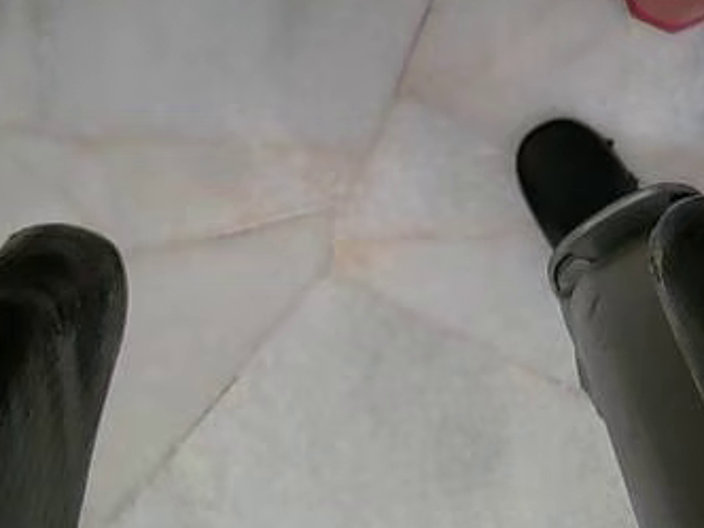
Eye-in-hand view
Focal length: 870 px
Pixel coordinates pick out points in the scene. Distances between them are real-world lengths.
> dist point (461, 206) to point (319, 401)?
19.4 cm
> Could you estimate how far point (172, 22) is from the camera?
66.5 cm
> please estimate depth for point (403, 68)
63.4 cm
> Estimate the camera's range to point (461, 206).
64.4 cm
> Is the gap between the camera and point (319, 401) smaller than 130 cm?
yes
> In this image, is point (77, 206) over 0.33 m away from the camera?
yes
